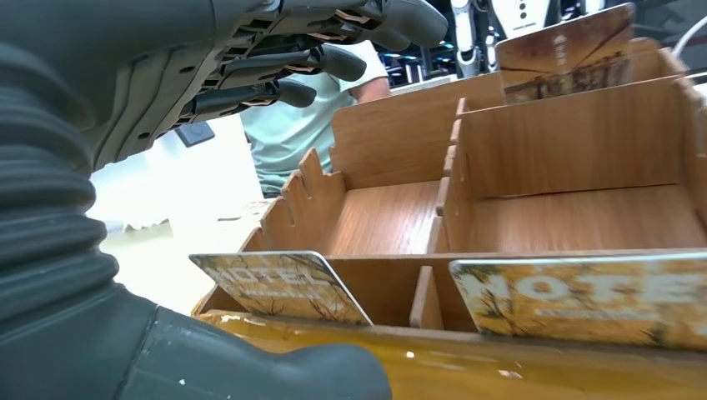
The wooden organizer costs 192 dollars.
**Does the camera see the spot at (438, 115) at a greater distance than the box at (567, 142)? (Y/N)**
Y.

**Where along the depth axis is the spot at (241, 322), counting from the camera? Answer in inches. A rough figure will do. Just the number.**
5

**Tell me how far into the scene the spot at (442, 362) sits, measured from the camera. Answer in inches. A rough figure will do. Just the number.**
4

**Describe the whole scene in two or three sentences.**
A dark robotic hand reaches in from the left over a wooden organizer with empty compartments. Printed cards lean against the front of the organizer, and another card stands towards the back. Behind it are a person in a light green shirt and some white and dark equipment.

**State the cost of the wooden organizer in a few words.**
192 dollars

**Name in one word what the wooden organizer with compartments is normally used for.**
Storage

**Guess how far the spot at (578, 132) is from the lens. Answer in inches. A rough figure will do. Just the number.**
7

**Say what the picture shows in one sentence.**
The picture shows a black robotic hand beside a wooden divided box with printed cards propped on it, with a person in a pale green top in the background.

